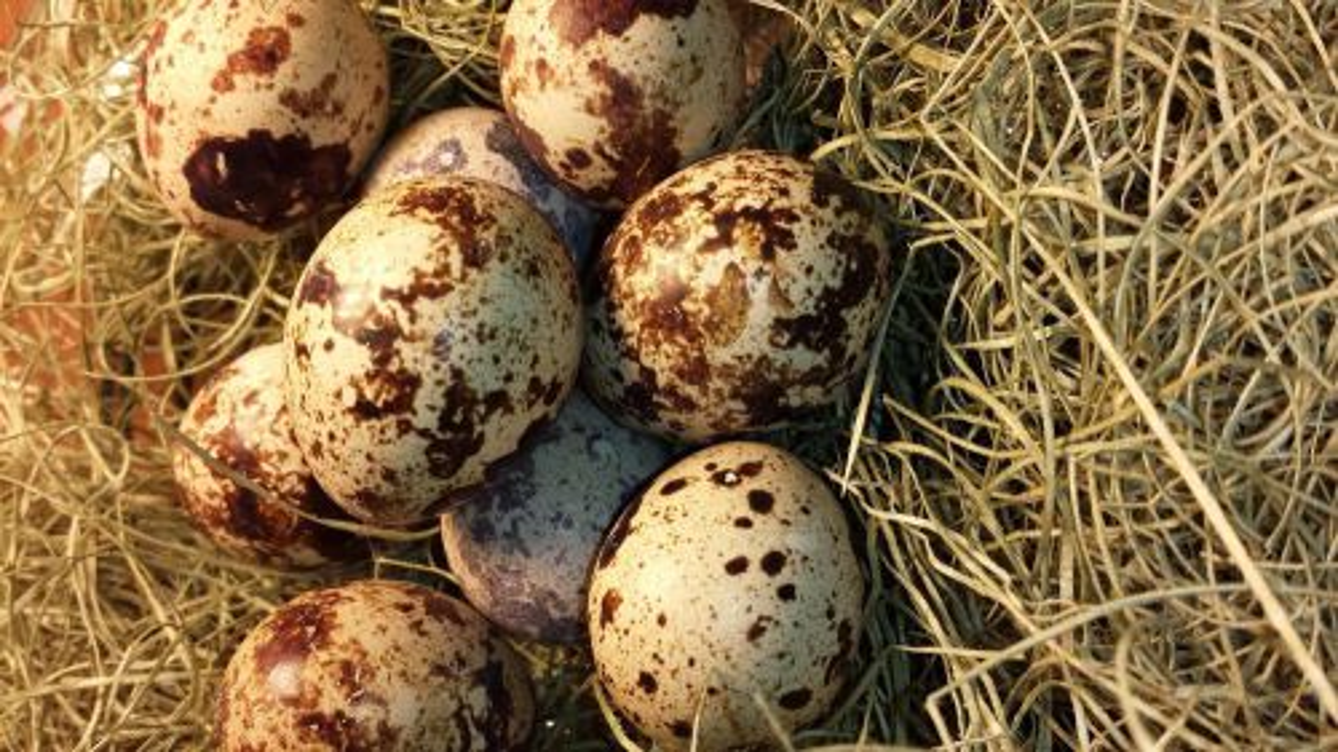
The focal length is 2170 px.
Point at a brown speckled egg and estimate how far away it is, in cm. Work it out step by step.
Pixel: (426, 343)
Opposite edges: (343, 507), (507, 191)
Span in the image = √((507 − 343)² + (507 − 191)²) = 356 px
Actual span ≈ 3.1 cm
Distance from the camera = focal length × actual span / span in the image = 2170 × 3.1 / 356 = 18.9 cm
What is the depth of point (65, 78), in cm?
23.7
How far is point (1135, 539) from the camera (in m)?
0.19
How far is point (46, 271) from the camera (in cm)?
23.8
